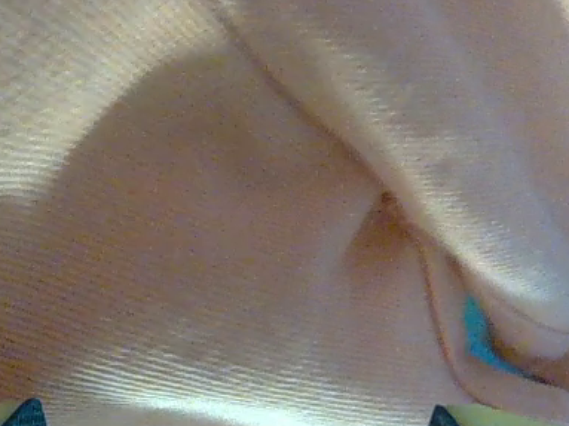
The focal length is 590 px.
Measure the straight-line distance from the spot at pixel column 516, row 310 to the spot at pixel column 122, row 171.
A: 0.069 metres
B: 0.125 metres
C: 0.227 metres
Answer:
B
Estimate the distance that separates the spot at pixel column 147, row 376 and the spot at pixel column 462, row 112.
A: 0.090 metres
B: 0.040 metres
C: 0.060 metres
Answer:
A
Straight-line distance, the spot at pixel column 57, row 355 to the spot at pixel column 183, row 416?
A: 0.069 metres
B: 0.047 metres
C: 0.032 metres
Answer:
C
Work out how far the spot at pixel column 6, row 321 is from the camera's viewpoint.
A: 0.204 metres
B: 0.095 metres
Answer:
B
